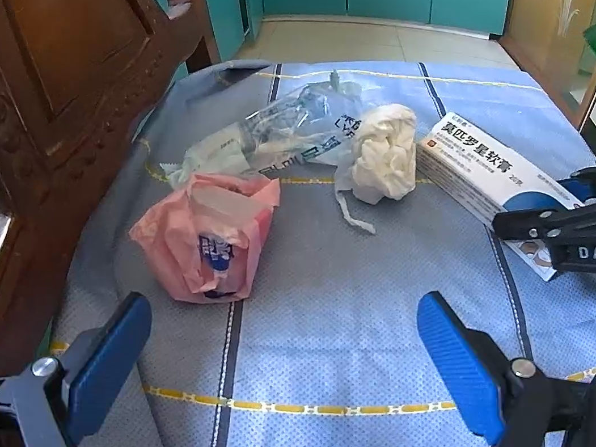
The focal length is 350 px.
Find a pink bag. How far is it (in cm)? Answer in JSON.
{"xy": [203, 236], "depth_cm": 16.6}
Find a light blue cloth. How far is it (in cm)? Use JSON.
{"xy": [323, 333], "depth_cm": 17.1}
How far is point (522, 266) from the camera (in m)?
0.18
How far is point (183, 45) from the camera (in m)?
0.27
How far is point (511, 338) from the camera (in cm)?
15.0
